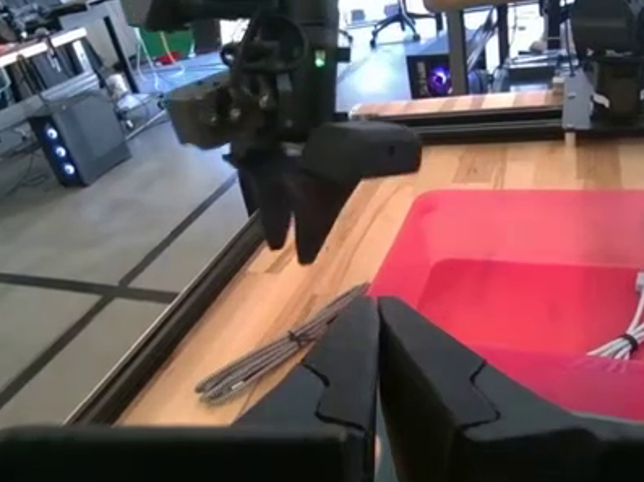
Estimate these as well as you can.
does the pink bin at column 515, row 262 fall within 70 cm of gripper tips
yes
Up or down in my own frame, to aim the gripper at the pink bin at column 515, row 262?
down
